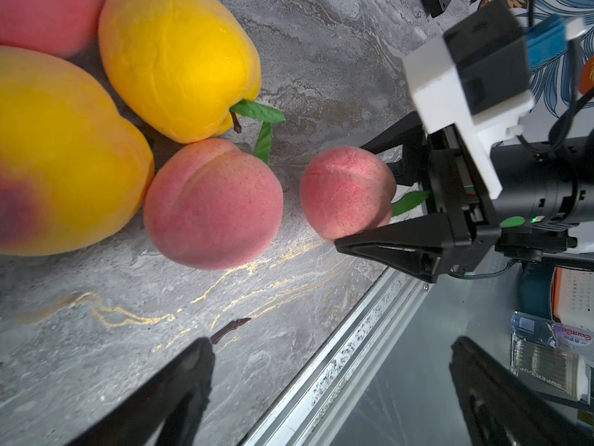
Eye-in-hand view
The orange-yellow peach at <48, 153> doesn't move. Which way, right or left, does the smooth bright-yellow peach at <180, 65> need to travel in the image to reach it?

left

If the robot picked up the smooth bright-yellow peach at <180, 65>, which way would it have to carry it in the image to reach the orange-yellow peach at <48, 153>, down or up?

down

Can you tell me whether moving the gripper 30 millimeters forward would bring its fingertips beyond the smooth bright-yellow peach at <180, 65>? Write 1 for yes and 0 for no.

0

